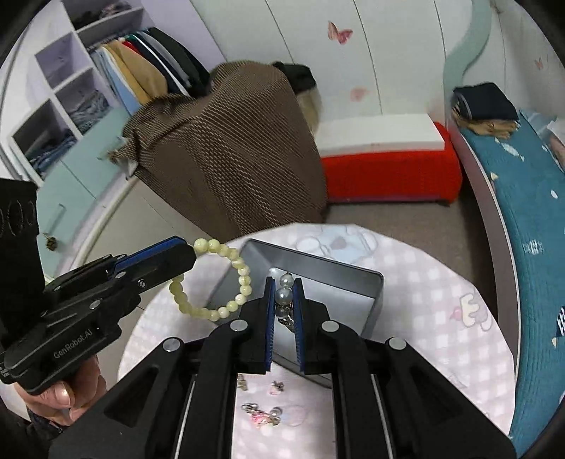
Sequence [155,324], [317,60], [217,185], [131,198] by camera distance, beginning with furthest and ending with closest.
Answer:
[317,60] > [131,198] > [217,185] > [155,324]

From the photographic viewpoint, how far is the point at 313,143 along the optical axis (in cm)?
87.8

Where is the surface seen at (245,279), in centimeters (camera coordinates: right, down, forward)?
(-2.8, 3.8, 16.2)

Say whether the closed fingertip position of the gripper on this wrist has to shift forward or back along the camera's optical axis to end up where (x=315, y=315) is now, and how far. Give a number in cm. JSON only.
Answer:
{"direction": "back", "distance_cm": 4.7}

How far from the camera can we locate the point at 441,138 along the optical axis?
69.8cm

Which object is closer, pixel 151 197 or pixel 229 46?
pixel 151 197

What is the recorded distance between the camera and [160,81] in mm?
701

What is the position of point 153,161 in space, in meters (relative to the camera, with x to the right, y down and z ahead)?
(-0.453, -0.243, 0.646)

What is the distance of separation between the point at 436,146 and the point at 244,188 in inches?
32.24

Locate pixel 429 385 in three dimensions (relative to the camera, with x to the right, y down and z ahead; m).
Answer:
(0.043, 0.045, 0.040)

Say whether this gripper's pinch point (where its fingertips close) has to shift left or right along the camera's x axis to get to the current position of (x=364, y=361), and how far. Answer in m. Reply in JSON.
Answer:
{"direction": "right", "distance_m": 0.023}

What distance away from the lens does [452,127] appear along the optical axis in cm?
74.0

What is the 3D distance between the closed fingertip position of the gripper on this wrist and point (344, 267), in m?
0.063

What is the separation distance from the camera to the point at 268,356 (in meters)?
0.065

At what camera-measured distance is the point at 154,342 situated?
0.884 feet

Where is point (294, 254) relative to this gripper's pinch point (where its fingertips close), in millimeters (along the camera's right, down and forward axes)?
(10, -14, 68)

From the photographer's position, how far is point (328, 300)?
21.8cm

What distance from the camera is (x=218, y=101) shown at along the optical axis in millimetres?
506

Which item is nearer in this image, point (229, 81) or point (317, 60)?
point (229, 81)

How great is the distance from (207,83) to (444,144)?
3.909ft

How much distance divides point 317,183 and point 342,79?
1.890 ft

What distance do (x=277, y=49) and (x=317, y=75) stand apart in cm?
25.2

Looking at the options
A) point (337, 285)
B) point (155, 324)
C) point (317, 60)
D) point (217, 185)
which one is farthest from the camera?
point (317, 60)

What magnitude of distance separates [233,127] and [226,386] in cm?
59.8

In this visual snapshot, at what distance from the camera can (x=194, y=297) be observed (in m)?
0.295

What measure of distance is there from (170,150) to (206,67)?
0.715 m

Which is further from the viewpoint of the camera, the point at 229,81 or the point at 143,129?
the point at 143,129
